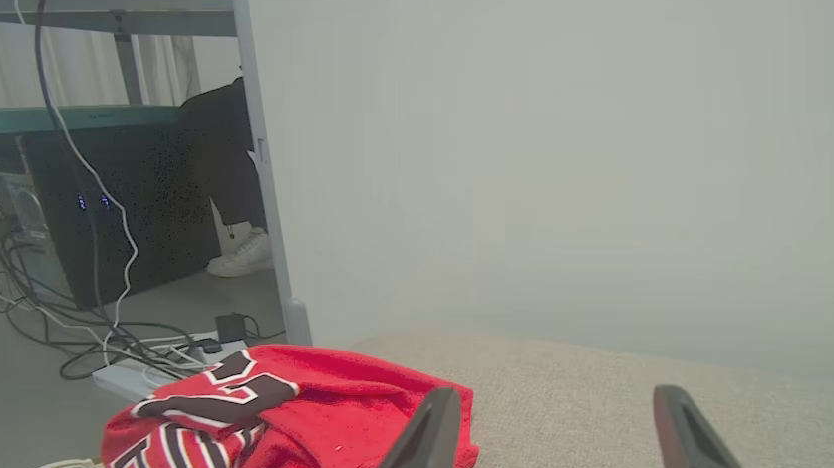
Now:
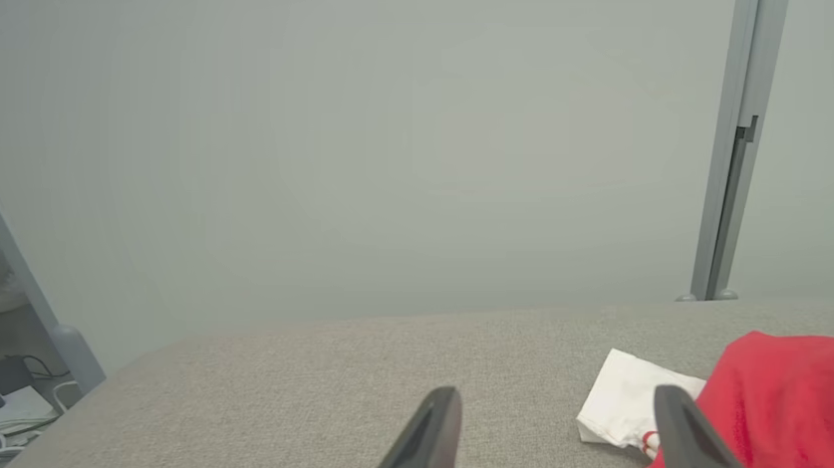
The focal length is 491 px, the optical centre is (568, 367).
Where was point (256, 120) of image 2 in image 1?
[494, 162]
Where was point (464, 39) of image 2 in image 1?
[686, 117]
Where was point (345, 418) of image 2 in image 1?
[557, 421]
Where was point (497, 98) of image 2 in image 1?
[703, 170]
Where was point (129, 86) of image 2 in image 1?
[404, 119]
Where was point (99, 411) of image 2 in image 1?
hidden
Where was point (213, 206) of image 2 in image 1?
[439, 225]
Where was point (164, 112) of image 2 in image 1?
[425, 144]
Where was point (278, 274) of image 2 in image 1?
[473, 290]
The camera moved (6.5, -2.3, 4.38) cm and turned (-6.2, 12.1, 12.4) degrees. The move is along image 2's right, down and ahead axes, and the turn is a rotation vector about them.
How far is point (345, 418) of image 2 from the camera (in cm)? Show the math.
Match in image 1: (557, 421)
Lens distortion: small
Without the rotation = (557, 421) rotated by (6.2, -12.1, -12.4) degrees = (459, 381)
Disparity in x = 459 - 345 = 114 px
Pixels from centre = 459 - 568 = -109 px
Depth = (focal length * move right - pixels from centre * move ahead) / disparity = (491 * 6.5 - (-109) * 4.38) / 114 = (3191.5 - (-477.42)) / 114 = 3668.92 / 114 = 32.2 cm
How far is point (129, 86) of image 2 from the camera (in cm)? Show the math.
Match in image 1: (404, 119)
Lens distortion: too large to triangulate
Estimated depth: about 55.6 cm
